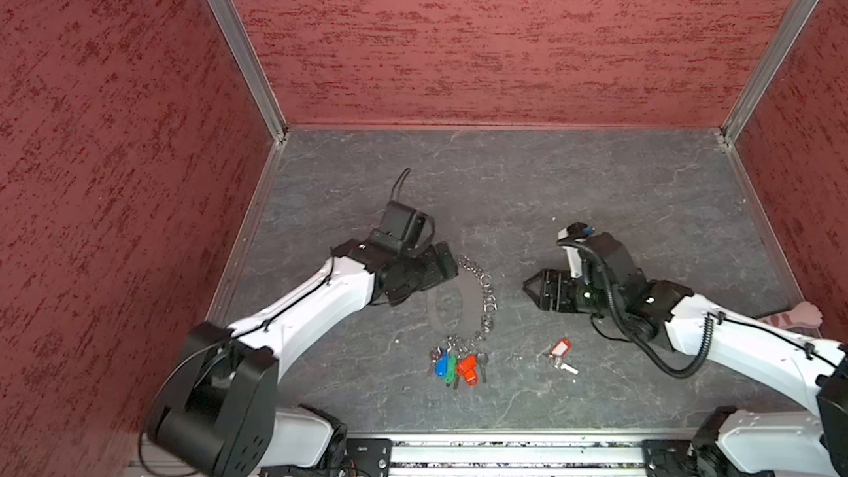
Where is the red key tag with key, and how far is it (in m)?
(562, 348), 0.873 m
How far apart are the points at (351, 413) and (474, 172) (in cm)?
57.3
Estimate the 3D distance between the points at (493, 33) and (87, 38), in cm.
70.4
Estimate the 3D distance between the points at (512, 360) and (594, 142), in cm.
59.5
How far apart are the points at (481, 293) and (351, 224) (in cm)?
33.2
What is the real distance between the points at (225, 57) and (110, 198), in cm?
44.7
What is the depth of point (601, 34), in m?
1.056
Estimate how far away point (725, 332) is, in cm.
52.4
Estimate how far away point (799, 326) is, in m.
0.887
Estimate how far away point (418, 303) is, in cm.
93.2
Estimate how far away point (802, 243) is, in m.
1.011
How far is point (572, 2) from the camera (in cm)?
98.7
